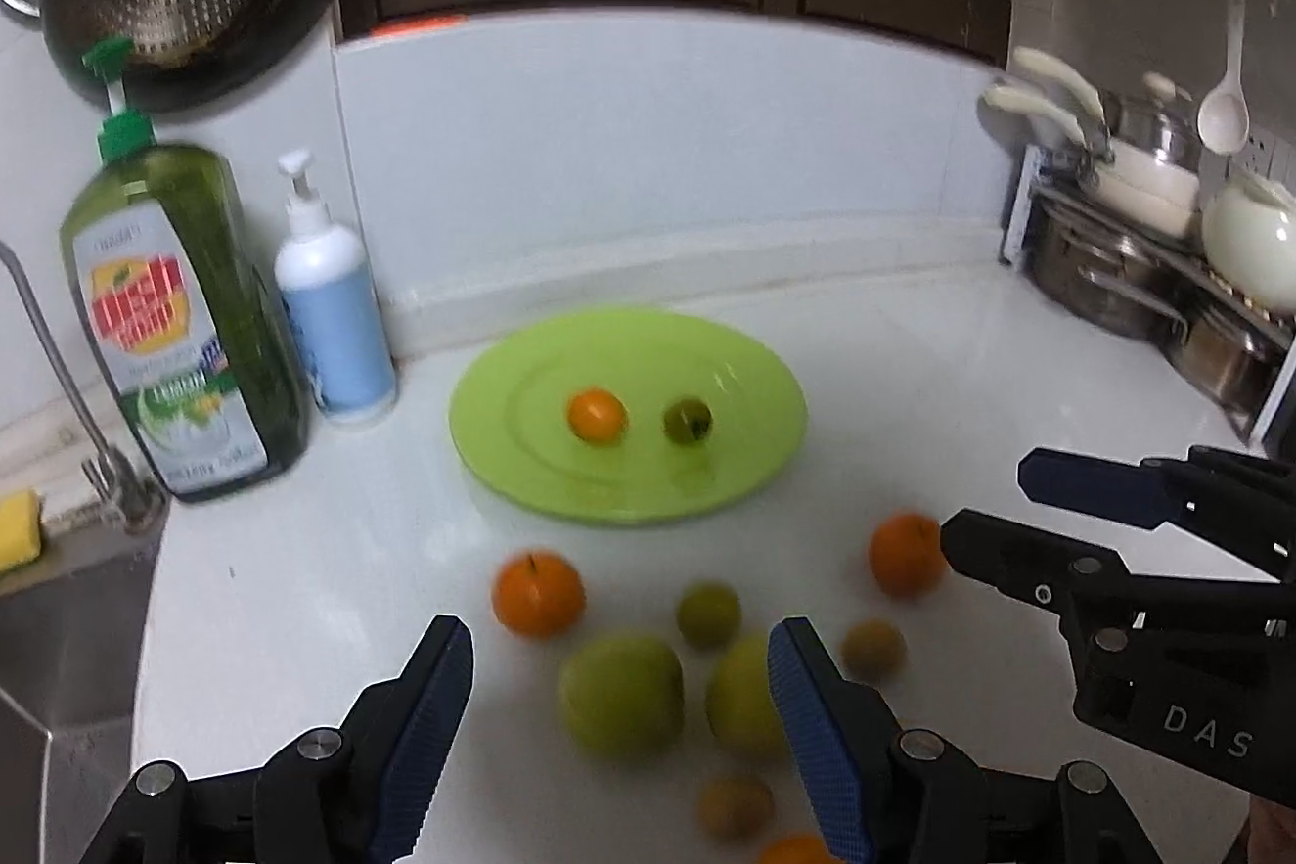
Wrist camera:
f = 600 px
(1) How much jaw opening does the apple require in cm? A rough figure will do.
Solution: Approx. 5 centimetres.
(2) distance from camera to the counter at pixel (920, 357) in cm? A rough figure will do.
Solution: Approx. 45 centimetres.
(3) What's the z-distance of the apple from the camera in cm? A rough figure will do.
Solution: Approx. 20 centimetres.
